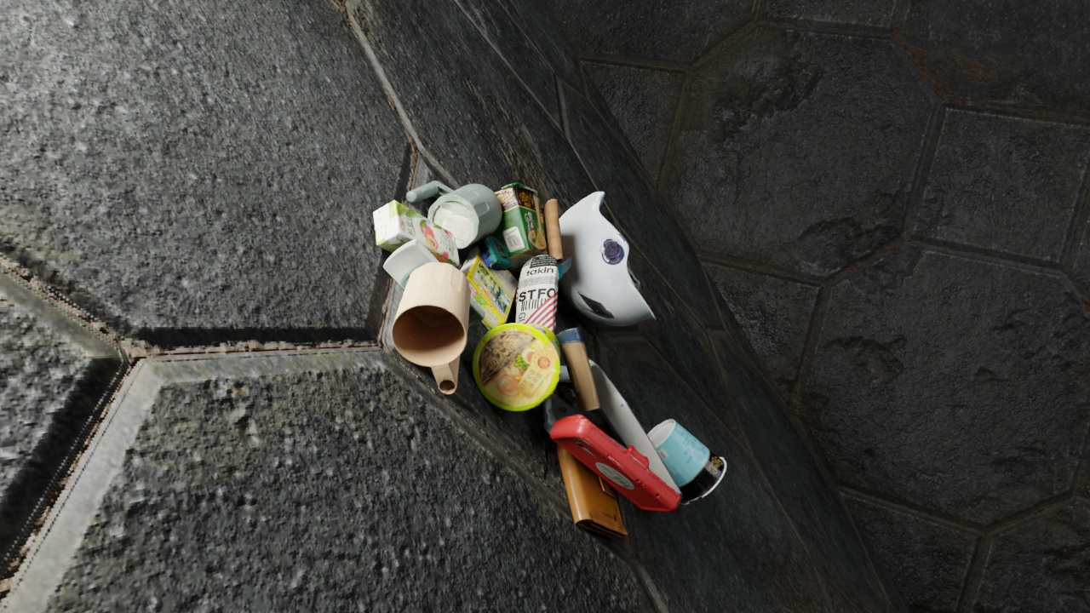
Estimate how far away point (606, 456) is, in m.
1.022
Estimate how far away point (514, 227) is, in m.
1.187
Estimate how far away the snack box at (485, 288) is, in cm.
114.4
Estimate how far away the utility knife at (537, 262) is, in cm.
127.7
